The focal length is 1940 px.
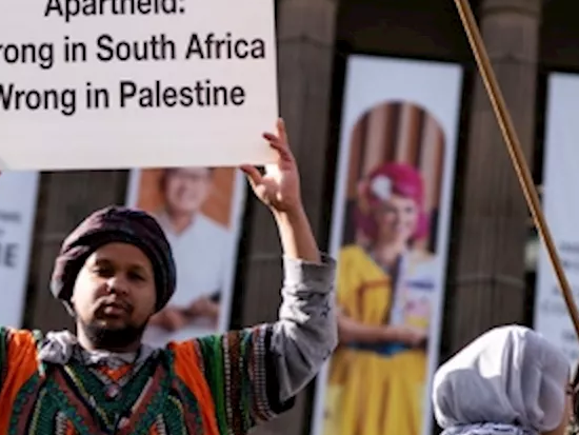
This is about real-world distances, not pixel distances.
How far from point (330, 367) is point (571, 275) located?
113 inches

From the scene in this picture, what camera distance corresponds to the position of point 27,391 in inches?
167

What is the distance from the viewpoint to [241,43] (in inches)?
187

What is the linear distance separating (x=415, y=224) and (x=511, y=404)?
1708cm

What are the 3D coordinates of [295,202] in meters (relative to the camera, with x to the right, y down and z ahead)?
(0.01, -0.04, 4.62)

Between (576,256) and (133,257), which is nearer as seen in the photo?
(133,257)

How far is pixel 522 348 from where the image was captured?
4786 mm

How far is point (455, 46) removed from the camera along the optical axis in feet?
85.2

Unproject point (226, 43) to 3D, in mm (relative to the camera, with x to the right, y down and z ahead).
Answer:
(-154, -427, 4764)

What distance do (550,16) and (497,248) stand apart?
15.2 feet

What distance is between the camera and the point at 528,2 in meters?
23.5

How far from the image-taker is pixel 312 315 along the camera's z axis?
4.45m

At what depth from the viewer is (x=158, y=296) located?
450cm

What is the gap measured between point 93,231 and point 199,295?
1666 centimetres

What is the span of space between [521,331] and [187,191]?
54.9 feet

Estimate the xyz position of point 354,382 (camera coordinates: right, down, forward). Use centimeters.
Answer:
(70, 180, 2112)

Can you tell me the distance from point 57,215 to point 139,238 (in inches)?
720

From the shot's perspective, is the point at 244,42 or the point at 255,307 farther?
the point at 255,307

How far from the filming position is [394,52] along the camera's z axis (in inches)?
1014

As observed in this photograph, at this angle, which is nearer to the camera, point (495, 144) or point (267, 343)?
point (267, 343)

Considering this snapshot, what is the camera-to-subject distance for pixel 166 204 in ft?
70.3
